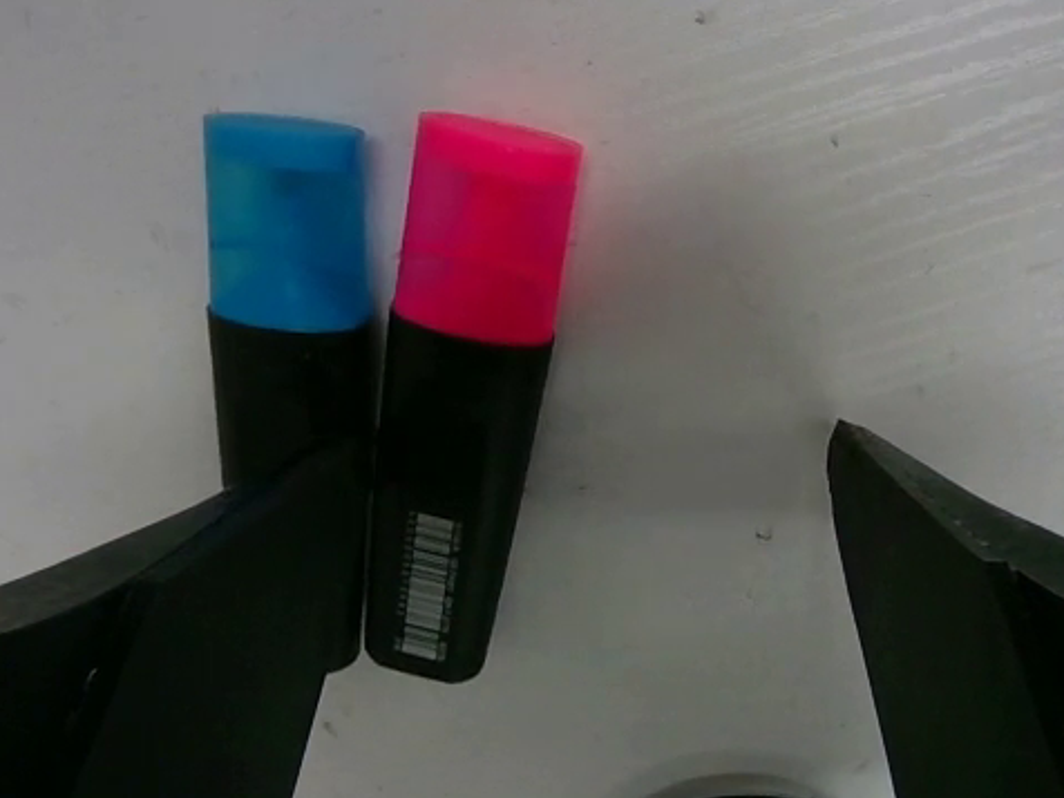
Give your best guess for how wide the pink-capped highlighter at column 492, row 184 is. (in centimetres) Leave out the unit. 2.6
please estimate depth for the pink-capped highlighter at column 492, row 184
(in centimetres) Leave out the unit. 13.1
